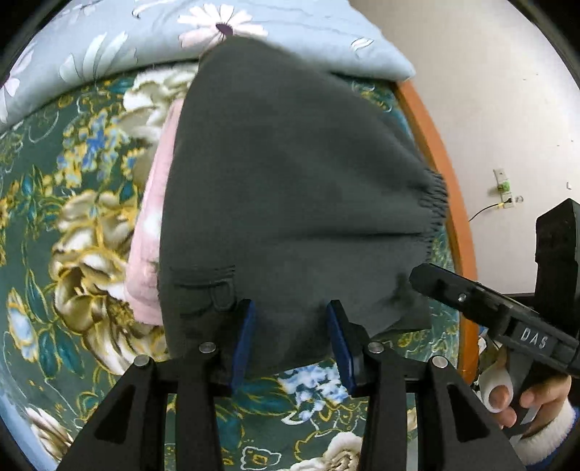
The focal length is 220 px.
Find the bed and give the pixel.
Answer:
[54,203]

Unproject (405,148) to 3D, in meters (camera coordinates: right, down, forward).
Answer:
(0.082, -0.068, 0.128)

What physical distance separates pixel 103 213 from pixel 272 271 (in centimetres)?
19.3

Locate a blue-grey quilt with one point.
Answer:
(108, 46)

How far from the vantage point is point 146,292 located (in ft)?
0.445

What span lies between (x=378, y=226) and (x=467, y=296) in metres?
0.073

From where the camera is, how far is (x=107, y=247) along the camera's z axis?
0.546 feet

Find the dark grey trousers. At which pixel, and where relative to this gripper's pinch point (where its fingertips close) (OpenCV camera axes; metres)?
[290,188], offset (0.002, -0.063, -0.022)

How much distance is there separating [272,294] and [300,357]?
42 millimetres

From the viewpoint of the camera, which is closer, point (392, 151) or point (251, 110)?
point (251, 110)

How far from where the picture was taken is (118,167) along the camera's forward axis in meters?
0.178

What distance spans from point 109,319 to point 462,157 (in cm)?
172.6

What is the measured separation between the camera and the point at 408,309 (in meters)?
0.145

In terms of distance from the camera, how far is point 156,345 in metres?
0.172

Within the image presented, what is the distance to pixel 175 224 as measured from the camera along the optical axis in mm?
99

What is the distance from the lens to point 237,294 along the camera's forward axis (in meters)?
0.112

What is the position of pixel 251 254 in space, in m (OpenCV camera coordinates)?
(-0.018, 0.004, 0.111)

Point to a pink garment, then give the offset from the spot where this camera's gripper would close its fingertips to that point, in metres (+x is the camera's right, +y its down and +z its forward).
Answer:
(152,221), offset (-0.092, -0.051, 0.001)

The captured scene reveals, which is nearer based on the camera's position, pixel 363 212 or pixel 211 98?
pixel 211 98

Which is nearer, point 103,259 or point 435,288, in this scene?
point 435,288

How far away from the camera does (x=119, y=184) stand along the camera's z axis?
6.97 inches
